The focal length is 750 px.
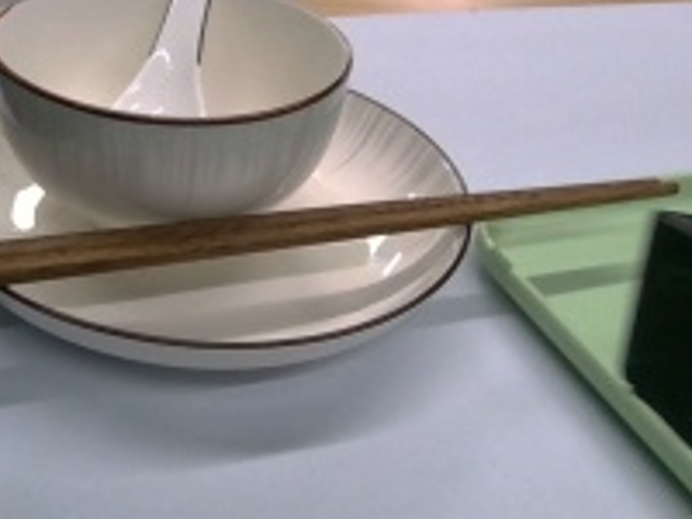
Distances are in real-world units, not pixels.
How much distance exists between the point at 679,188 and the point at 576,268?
0.077m

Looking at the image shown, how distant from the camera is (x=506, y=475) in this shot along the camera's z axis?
0.215 metres

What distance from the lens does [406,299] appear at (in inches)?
9.25

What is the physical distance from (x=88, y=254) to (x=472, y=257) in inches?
6.02

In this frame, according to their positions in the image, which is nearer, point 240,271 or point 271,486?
point 271,486

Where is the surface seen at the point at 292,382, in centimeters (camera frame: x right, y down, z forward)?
(-1.7, 3.6, 22.6)

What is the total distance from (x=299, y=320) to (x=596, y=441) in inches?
3.57

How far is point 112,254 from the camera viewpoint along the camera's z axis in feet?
0.626

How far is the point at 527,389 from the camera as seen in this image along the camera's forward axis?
0.798 ft

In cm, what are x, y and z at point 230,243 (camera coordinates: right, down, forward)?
(-3.3, -0.4, 21.0)

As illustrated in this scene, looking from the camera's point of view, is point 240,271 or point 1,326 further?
point 240,271

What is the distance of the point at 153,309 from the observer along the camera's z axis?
0.232m

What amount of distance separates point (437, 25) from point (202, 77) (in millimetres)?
247

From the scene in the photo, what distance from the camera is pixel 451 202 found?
253 mm

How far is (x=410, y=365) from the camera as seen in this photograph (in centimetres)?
24.1

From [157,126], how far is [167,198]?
25 mm

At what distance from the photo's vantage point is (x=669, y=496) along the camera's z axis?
221 millimetres

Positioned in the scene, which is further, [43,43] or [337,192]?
[337,192]

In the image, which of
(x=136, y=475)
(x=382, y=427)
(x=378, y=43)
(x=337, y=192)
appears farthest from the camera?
(x=378, y=43)

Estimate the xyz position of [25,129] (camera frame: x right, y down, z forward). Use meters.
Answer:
(-0.089, -0.036, 0.198)

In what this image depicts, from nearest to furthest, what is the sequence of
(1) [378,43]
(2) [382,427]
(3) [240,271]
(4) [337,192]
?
(2) [382,427], (3) [240,271], (4) [337,192], (1) [378,43]

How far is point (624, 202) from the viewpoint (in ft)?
1.124

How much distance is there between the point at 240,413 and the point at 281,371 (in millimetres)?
21
